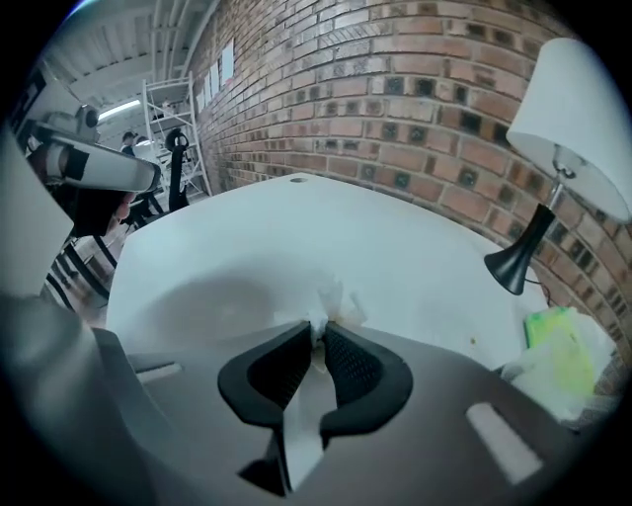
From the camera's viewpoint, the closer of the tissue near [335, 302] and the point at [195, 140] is the tissue near [335, 302].
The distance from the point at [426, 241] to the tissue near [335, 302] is 19.3cm.
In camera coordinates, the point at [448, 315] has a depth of 11.8cm.
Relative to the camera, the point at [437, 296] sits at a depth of 13.7cm.
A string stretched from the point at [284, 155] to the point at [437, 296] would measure 69.7cm.
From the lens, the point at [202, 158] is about 153.2cm away.
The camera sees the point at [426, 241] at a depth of 21.7cm.
